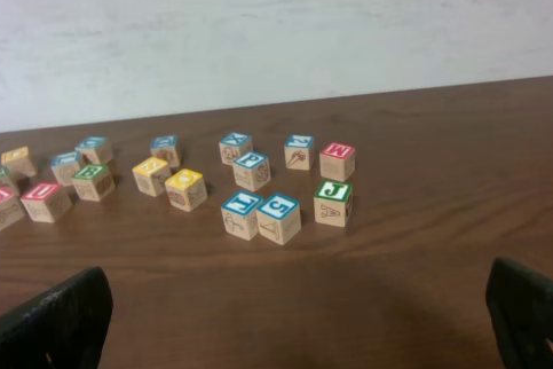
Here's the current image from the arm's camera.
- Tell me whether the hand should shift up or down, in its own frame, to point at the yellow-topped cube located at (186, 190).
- down
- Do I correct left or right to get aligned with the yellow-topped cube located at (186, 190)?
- left
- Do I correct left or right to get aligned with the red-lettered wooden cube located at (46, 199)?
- left
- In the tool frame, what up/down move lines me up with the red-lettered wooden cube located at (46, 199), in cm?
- down by 12.3 centimetres
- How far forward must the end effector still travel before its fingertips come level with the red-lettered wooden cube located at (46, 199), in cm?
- 25.6 centimetres
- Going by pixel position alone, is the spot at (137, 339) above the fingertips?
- no
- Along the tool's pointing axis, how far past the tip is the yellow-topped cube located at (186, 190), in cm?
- 25.9 centimetres
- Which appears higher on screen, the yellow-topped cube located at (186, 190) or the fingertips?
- the yellow-topped cube located at (186, 190)
